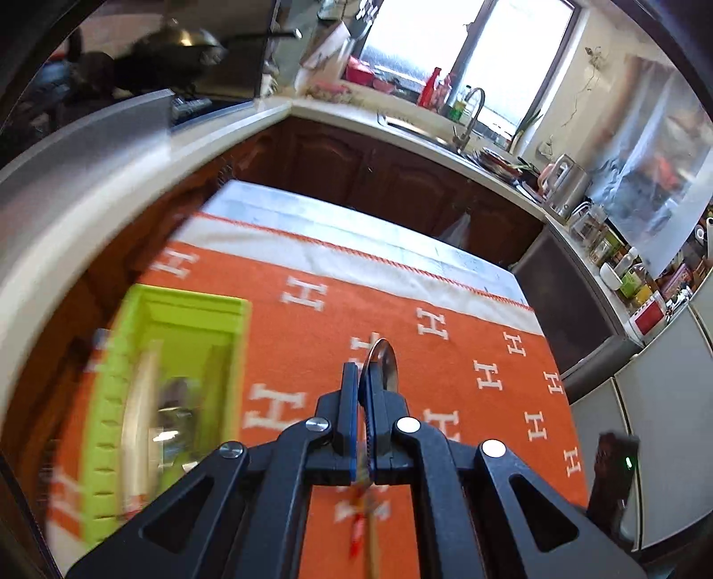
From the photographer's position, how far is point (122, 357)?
16.9 centimetres

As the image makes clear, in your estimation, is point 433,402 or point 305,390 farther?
point 433,402

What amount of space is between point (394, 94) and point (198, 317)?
4.780ft

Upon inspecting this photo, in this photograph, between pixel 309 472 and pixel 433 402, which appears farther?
pixel 433 402

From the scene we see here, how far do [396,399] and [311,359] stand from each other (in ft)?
0.621

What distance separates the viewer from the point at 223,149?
1.354 ft

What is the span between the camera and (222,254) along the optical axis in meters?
0.323

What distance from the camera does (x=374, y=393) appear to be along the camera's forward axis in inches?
3.79

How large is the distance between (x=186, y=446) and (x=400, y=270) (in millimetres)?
368

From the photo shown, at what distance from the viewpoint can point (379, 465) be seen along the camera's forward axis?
66mm

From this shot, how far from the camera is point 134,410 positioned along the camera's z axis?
163mm

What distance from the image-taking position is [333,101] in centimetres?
94.6

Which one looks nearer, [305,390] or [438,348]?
[305,390]

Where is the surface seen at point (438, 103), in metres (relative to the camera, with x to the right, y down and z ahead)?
(0.440, -1.049, 1.120)

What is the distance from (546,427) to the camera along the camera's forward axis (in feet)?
0.999

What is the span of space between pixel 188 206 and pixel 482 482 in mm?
537

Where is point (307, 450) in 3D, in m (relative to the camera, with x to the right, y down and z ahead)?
(-0.013, 0.041, 0.067)

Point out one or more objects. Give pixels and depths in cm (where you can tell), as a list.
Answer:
- steel spoon (381,363)
- green basket (178,383): 17.9 cm
